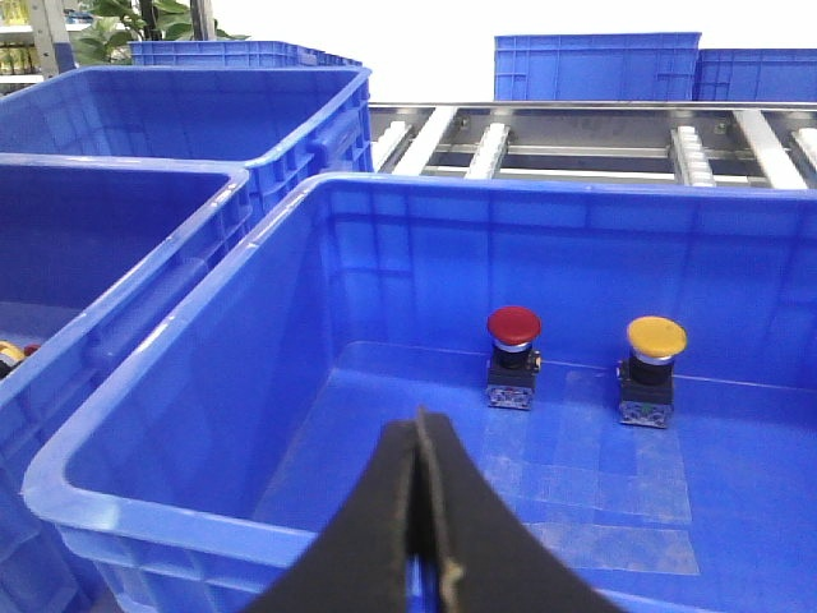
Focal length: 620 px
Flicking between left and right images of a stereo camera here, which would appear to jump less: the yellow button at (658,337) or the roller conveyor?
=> the roller conveyor
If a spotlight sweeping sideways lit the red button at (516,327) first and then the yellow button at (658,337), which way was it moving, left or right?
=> right
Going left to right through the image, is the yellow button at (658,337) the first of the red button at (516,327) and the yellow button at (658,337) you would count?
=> no
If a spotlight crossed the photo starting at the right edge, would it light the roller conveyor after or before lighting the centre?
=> before
